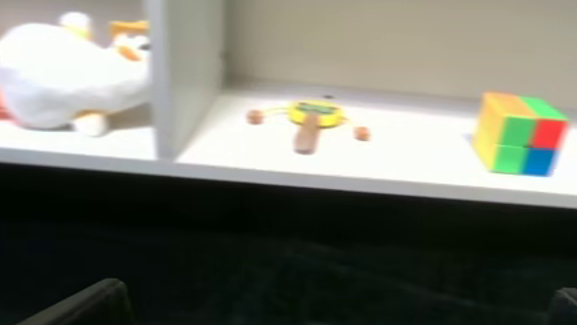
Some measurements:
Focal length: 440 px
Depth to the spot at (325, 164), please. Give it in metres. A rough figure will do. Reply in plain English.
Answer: Looks like 0.32 metres.
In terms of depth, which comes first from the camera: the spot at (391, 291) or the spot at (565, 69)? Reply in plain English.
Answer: The spot at (391, 291) is nearer the lens.
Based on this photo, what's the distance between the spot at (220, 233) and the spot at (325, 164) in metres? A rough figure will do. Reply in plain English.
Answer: Estimated: 0.14 metres.
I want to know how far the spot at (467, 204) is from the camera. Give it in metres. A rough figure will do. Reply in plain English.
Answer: I'd say 0.46 metres.
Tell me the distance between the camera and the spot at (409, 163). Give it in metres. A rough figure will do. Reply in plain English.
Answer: 0.33 metres.
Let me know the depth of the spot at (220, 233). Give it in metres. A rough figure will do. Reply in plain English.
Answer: Approximately 0.41 metres.
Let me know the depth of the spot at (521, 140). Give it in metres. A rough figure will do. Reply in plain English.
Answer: Depth: 0.31 metres.
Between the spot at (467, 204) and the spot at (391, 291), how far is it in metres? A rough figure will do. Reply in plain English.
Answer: Roughly 0.18 metres.
